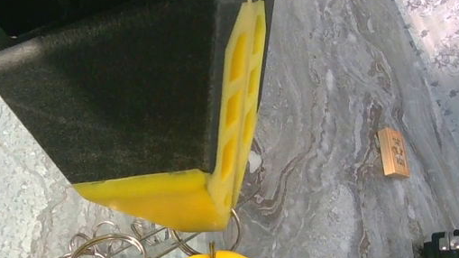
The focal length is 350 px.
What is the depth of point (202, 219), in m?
0.086
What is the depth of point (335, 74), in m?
0.445
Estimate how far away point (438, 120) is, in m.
0.544
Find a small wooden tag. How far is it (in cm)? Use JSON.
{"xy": [392, 147], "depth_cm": 42.6}
